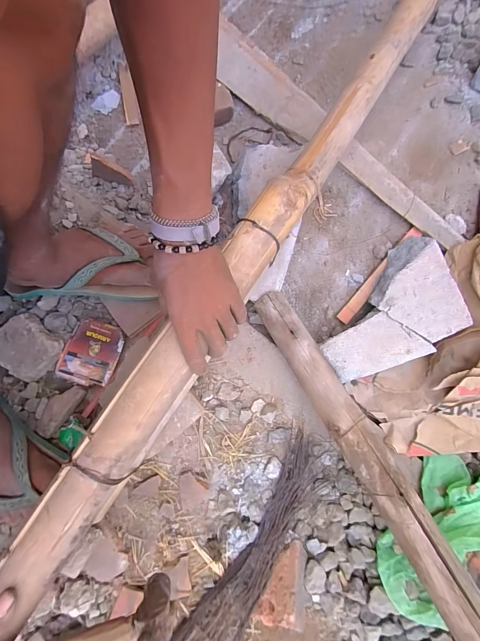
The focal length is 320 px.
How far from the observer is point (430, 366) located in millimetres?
536

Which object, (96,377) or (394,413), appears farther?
(394,413)

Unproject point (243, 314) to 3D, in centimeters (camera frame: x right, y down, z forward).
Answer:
(0.4, -0.6, 35.0)

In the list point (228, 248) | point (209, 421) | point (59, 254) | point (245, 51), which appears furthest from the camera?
point (245, 51)

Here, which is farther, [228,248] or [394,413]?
[394,413]

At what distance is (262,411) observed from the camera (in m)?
0.492

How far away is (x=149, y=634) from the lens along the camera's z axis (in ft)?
0.913

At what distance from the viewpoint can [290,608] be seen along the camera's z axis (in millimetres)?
419

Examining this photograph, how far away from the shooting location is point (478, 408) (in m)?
0.498

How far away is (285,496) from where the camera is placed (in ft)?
1.523

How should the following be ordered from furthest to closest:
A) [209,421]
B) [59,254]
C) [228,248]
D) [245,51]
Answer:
[245,51] > [209,421] > [59,254] > [228,248]

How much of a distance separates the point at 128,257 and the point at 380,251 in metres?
0.454

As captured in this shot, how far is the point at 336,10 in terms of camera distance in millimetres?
651

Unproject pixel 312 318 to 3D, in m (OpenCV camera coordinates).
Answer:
(0.134, -0.004, 0.582)

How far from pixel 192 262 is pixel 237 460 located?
13.26 inches

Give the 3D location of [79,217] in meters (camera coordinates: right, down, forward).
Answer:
(-0.271, -0.174, 0.531)

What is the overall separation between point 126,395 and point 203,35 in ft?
1.011

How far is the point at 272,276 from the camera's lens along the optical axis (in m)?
0.515

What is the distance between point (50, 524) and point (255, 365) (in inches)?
12.60

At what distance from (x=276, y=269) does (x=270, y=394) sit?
20.4cm

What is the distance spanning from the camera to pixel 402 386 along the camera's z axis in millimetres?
543

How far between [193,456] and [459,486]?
39.5 centimetres

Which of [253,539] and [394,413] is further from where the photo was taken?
[394,413]
